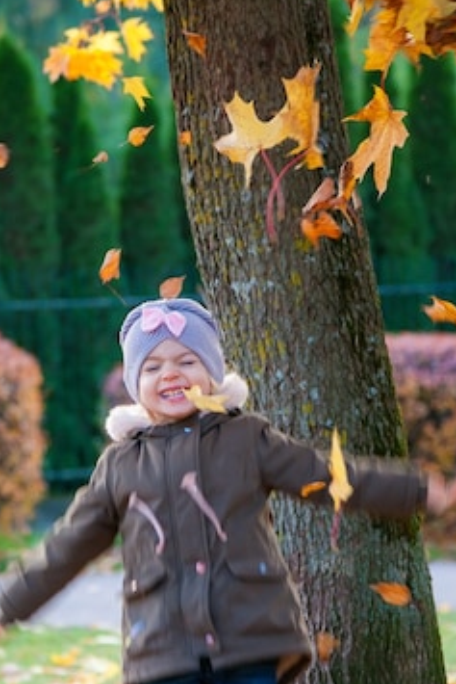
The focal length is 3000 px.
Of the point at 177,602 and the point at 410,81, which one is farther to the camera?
the point at 410,81

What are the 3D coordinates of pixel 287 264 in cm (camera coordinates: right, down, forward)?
(14, -18, 711)

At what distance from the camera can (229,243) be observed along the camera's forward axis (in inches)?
283

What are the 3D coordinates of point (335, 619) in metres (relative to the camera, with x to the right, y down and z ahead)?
(0.26, 0.67, 7.28)

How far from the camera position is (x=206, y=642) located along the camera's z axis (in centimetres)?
572

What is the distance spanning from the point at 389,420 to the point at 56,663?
19.6 feet

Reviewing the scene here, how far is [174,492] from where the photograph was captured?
588 cm

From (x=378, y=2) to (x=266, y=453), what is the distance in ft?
3.00

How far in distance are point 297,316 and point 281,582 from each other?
4.41 ft

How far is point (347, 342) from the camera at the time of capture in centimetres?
719

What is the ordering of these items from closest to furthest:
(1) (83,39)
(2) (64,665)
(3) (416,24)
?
(3) (416,24)
(1) (83,39)
(2) (64,665)

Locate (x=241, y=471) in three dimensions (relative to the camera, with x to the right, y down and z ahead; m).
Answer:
(0.03, 0.25, 5.90)

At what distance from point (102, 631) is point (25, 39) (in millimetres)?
30200

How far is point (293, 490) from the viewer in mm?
5934

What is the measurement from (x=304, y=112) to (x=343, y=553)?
1.49m

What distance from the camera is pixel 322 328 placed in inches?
281

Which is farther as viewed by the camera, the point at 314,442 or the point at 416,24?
the point at 314,442

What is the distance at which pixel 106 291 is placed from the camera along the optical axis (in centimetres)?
2464

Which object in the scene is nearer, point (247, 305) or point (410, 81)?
point (247, 305)

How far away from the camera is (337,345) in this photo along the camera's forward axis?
717cm

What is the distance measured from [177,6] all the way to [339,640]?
1572 millimetres

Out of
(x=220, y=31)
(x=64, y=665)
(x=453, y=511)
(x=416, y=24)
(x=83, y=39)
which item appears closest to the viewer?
(x=416, y=24)

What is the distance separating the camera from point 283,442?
5983 mm
